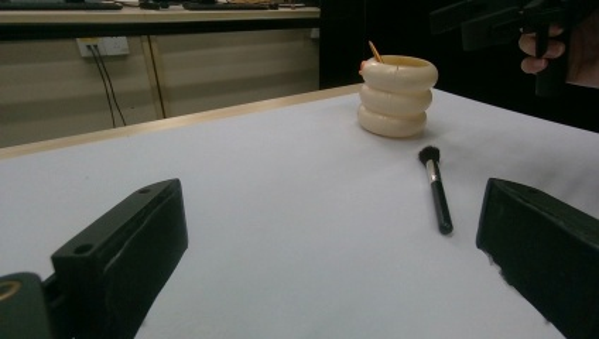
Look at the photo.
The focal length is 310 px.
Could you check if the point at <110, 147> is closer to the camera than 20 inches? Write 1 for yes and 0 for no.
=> 1
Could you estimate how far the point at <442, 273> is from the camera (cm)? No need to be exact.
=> 23
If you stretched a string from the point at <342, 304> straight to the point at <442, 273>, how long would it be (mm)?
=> 85
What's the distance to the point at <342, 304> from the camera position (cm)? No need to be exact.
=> 21
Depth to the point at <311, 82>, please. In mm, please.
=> 2023
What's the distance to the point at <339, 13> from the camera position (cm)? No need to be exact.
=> 138
